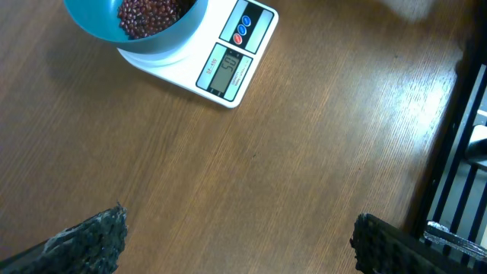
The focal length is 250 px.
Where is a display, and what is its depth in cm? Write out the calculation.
Pixel: (227, 68)
Endpoints: (217, 90), (232, 57)
Apparent size = sqrt((232 - 217)^2 + (90 - 57)^2) = 36 px
Physical size: about 5.0 cm
Distance = focal length * physical size / apparent size = 250 * 5.0 / 36 = 34.7 cm
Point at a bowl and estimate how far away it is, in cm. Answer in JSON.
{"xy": [93, 14], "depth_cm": 30.0}
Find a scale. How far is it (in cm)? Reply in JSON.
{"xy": [210, 67], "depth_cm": 33.1}
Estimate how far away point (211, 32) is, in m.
0.337
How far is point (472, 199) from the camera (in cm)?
28.6
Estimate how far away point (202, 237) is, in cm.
31.6
